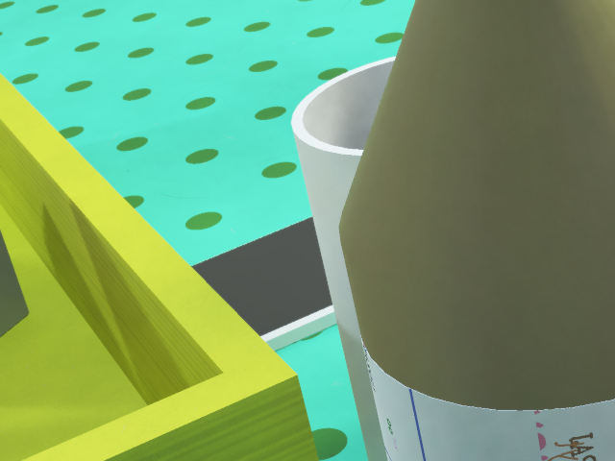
Measure how far the surface at column 429, row 326 and the surface at column 415, row 55 are from each other. Report lengths in metres. Roughly is fine. Number only.
0.04

Measure how far the surface at column 14, row 425 and the surface at column 289, row 356 are from each other. Report lengths in metres. Roughly is fine. Number only.
0.10

Measure how far the surface at column 559, row 118 and the surface at column 115, row 295 are from each other. Report lengths in metres. Roughly is fine. Number only.
0.25

What distance is the surface at column 14, row 425 from the camera at, in metres? Roughly is fine. Number only.
0.46

The surface at column 415, row 55 or the surface at column 289, row 356: which one is farther away from the camera?
surface at column 289, row 356

what depth is the surface at column 559, row 118 at
Report lengths in metres. Roughly is fine. Number only.
0.20

Distance of the surface at column 43, row 194 from the lens, in metres? Roughly is fine. Number only.
0.49

Give me the range from the camera to the surface at column 429, row 326. Report lengths in metres. Roughly is fine. Number only.
0.21

